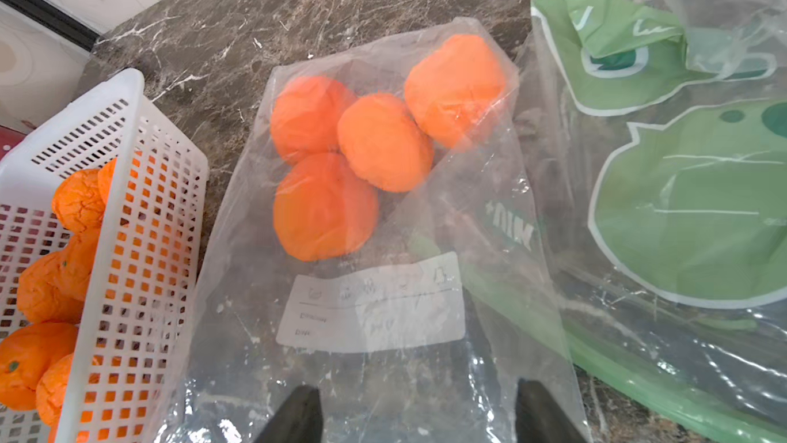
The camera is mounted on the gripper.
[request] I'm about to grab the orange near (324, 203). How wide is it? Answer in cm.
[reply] 7cm.
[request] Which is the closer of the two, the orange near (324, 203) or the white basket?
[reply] The orange.
